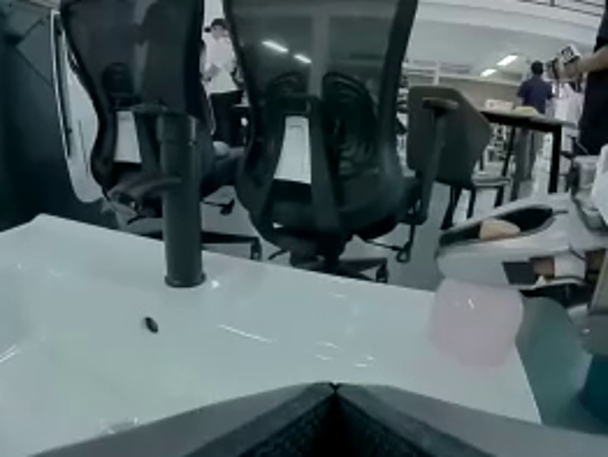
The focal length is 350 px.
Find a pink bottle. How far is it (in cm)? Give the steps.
Location: (476, 316)
Edges: (429, 317), (519, 331)
Apparent size = √((519 - 429)² + (331 - 317)²) = 91 px
Real size ≈ 7.3 cm
Distance = focal length × real size / apparent size = 350 × 7.3 / 91 = 28.1 cm
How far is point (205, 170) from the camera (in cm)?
104.1
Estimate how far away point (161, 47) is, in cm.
84.4
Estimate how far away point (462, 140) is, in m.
1.367
